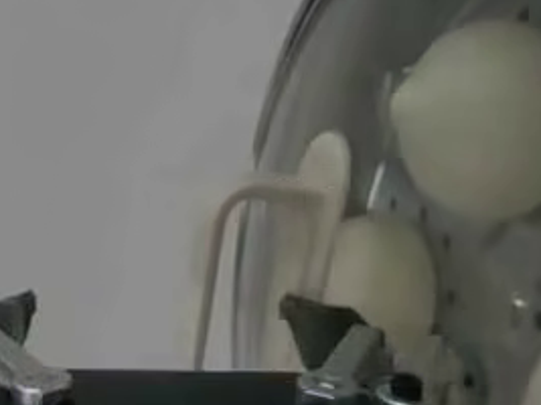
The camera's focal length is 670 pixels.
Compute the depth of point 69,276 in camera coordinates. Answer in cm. 55.9cm
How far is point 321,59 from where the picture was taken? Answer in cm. 32.5cm
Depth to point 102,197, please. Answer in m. 0.556m
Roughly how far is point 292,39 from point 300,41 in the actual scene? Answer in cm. 0.5cm
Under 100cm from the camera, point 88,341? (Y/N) Y
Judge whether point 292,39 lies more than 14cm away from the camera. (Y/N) Y
